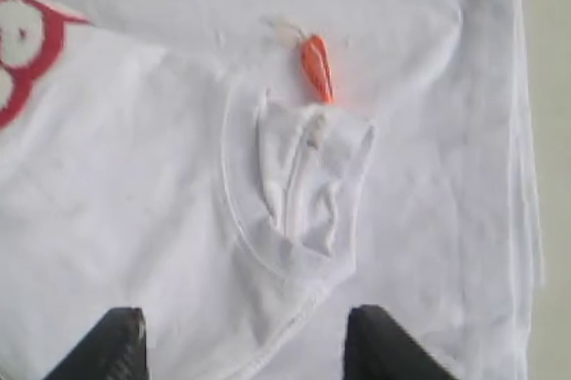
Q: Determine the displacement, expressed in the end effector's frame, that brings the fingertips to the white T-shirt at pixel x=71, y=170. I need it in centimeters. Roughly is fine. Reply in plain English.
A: The hand-frame displacement from the fingertips to the white T-shirt at pixel x=71, y=170 is 10 centimeters left, 6 centimeters down and 27 centimeters forward.
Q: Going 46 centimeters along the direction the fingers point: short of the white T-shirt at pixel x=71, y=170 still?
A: nope
